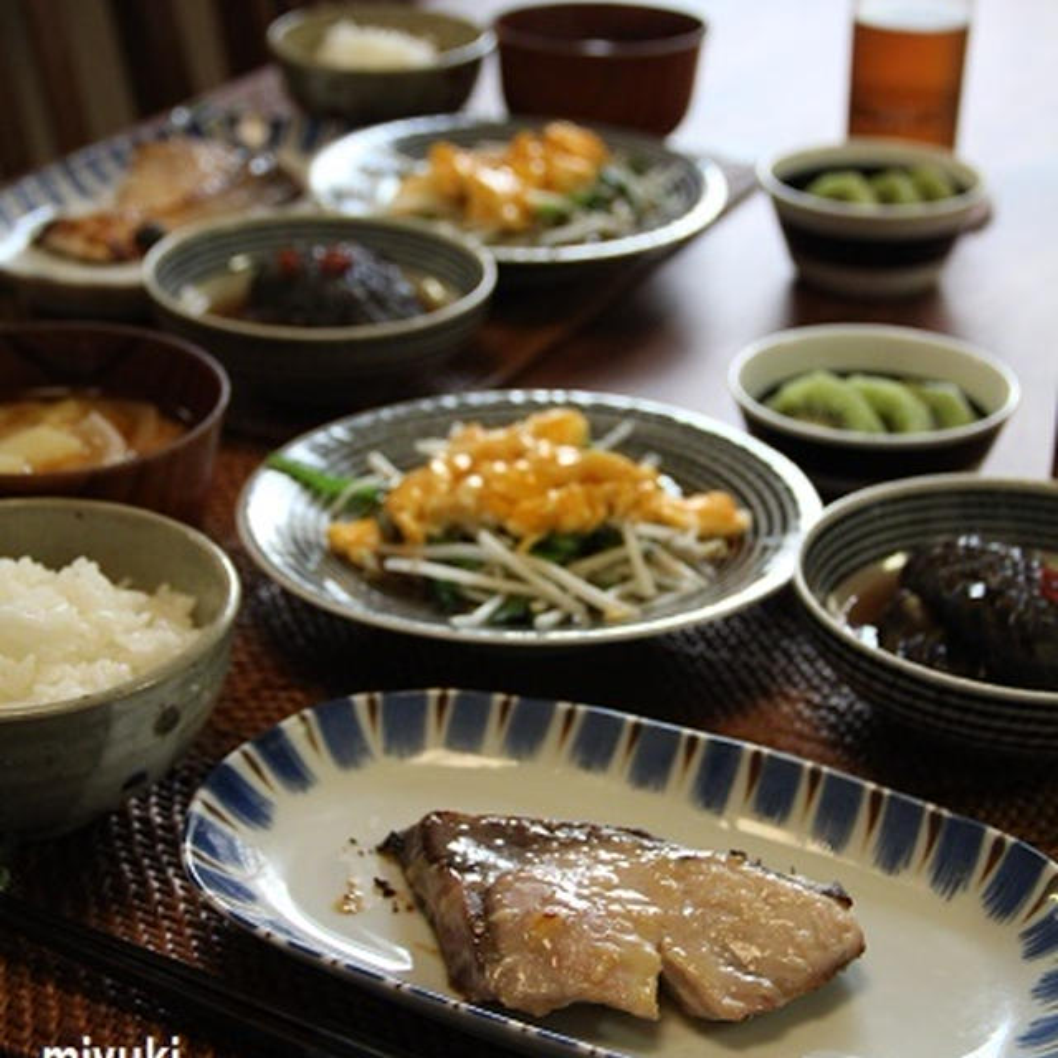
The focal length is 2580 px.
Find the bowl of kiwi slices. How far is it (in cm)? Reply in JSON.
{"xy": [873, 400], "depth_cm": 96.0}
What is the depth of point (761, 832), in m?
0.764
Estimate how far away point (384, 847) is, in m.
0.756
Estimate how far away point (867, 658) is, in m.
0.784
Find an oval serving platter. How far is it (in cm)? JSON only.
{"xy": [658, 435], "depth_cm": 94.3}
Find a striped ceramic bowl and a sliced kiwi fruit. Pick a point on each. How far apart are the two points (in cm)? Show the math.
Striped ceramic bowl: pixel (313, 349), depth ≈ 97.6 cm
Sliced kiwi fruit: pixel (825, 402), depth ≈ 95.6 cm
Difference across the image ≈ 19.2 cm
Depth difference = 97.6 - 95.6 = 2.0 cm
Total distance = √(difference across the image² + depth difference²) = √(19.2² + 2.0²) = 19.3 cm
